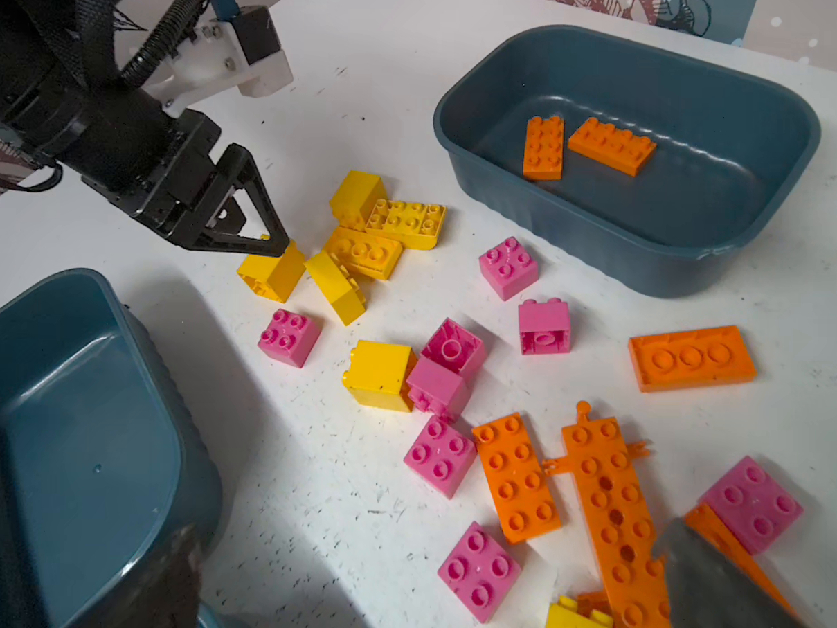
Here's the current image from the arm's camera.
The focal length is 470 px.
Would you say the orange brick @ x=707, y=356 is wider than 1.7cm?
Yes

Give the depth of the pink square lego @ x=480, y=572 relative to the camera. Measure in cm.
About 24.1cm

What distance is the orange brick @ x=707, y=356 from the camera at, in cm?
About 28.4cm

